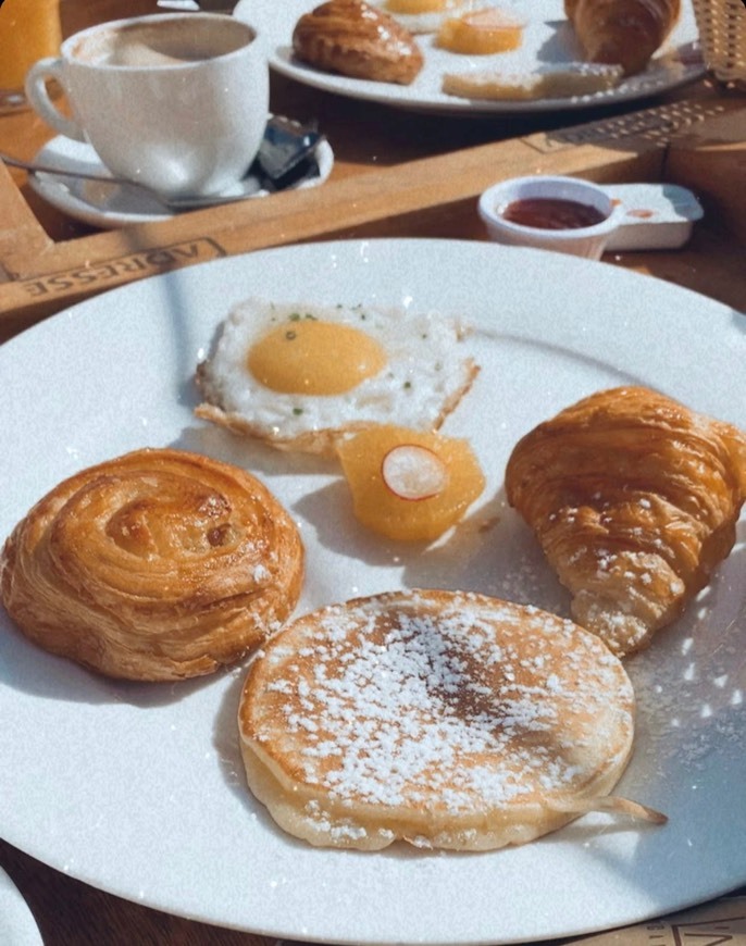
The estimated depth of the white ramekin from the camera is 0.630 metres.
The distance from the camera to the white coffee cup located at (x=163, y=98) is 0.653 metres.
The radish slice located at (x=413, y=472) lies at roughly 0.535 metres from the camera.
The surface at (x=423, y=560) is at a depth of 0.527 metres.
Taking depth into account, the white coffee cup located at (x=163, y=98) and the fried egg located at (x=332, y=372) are 0.155 metres apart.
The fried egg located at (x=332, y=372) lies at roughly 0.577 metres from the camera.
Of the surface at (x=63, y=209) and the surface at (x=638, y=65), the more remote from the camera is the surface at (x=638, y=65).
